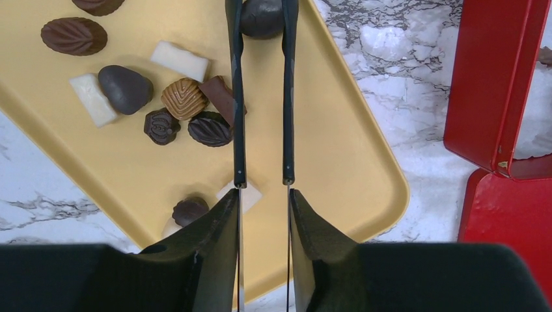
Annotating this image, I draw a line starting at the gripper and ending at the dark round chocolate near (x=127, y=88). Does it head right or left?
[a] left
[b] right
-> a
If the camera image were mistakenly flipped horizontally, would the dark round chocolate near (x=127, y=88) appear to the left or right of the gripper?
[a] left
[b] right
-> b
